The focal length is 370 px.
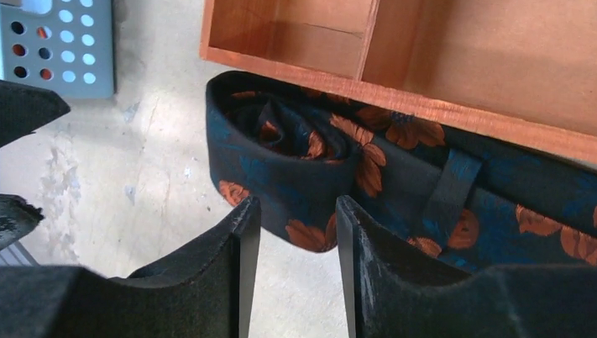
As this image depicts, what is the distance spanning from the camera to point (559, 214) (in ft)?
0.43

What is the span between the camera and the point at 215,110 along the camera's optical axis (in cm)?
16.4

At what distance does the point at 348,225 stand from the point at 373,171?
0.06 metres

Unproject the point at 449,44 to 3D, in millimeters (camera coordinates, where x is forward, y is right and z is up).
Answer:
(153, 64, 53)

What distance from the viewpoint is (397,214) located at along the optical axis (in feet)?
0.55

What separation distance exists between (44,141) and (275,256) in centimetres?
35.0

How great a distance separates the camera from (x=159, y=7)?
0.880 ft

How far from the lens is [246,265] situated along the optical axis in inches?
4.07

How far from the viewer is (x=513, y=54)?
140 mm

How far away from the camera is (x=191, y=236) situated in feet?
0.91

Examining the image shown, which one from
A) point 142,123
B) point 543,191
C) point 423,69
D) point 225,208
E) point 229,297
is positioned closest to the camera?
point 229,297

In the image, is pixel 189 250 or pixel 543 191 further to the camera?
pixel 543 191

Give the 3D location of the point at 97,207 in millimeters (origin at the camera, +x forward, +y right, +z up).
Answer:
(360, -198, -38)

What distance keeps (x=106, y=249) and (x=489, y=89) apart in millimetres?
360

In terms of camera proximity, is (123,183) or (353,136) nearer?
(353,136)

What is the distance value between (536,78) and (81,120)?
1.240 feet

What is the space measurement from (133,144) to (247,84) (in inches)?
6.66

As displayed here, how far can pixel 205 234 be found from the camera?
0.10 m

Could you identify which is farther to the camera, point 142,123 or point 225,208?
point 142,123

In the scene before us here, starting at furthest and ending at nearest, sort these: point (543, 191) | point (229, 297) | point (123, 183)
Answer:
point (123, 183)
point (543, 191)
point (229, 297)

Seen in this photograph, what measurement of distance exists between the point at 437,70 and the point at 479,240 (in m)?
0.07

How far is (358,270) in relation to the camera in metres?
0.09

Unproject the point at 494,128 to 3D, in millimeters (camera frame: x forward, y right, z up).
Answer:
(107, 58, 12)
